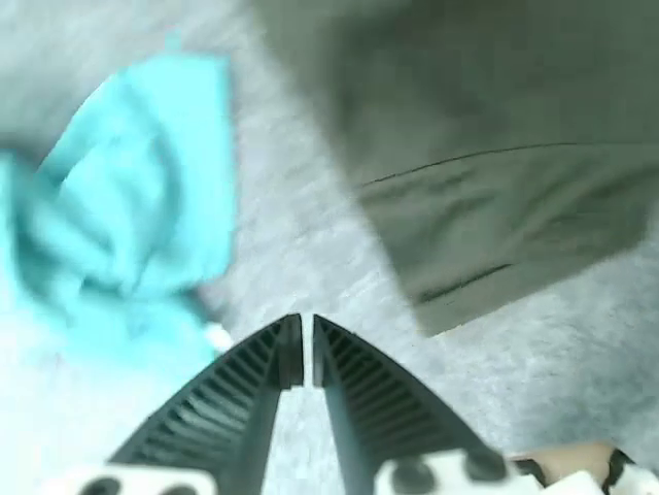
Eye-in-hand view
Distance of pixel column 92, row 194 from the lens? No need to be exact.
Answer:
It's roughly 21 cm from the lens.
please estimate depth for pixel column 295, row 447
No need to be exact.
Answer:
I'd say 27 cm.
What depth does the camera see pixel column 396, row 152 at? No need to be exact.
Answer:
I'd estimate 22 cm.
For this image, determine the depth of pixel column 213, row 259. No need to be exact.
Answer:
Around 24 cm.
